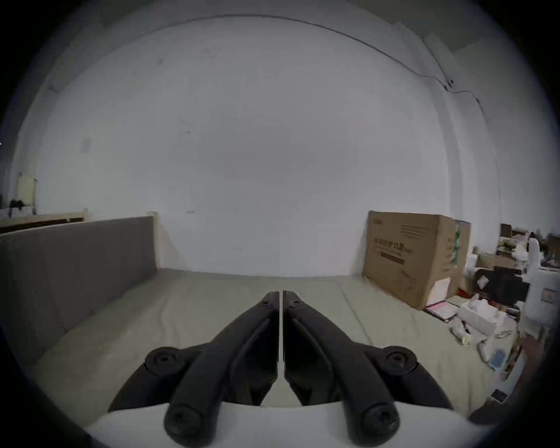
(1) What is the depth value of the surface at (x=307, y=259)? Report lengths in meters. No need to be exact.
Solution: 1.09 m
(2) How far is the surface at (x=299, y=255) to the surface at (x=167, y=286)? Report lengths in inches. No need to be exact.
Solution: 32 in
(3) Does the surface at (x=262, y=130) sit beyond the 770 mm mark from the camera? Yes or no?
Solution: yes
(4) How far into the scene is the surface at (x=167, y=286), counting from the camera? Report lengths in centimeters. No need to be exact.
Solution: 71 cm
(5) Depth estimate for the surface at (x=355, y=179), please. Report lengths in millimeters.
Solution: 1097 mm
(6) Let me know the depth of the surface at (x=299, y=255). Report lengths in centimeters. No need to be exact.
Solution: 108 cm
